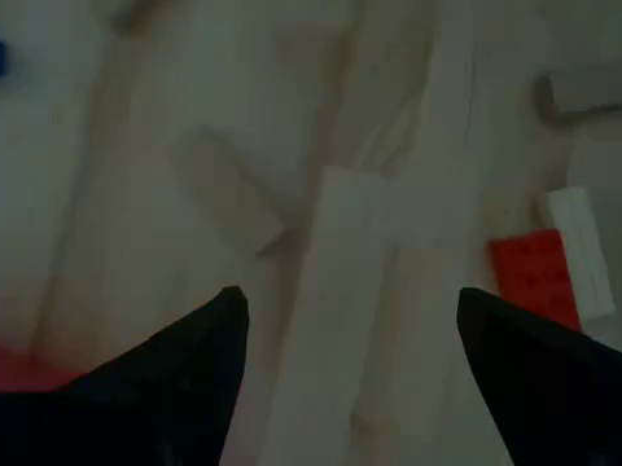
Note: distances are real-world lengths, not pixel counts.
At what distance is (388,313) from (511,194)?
10.1cm

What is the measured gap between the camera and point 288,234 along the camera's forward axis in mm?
242

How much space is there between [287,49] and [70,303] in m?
0.194

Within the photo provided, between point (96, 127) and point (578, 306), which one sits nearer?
point (578, 306)

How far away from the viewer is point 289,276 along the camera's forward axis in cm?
24.1

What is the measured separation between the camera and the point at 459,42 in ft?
0.818

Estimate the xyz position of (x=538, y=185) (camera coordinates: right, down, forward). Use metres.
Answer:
(0.134, -0.028, 0.243)

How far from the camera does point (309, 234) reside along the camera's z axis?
9.54 inches

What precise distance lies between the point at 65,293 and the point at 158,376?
216 millimetres

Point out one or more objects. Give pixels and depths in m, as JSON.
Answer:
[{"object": "pale block", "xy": [578, 247], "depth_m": 0.224}, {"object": "red brick", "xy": [534, 278], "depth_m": 0.222}]

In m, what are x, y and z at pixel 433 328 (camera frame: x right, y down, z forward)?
(0.070, 0.055, 0.238)

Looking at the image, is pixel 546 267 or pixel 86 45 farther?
pixel 86 45

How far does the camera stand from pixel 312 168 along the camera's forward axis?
24.5cm

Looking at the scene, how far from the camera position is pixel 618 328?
237 mm

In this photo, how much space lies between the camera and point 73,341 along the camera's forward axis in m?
0.239

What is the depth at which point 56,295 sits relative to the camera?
9.48 inches

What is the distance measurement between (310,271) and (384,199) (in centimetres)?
5.9
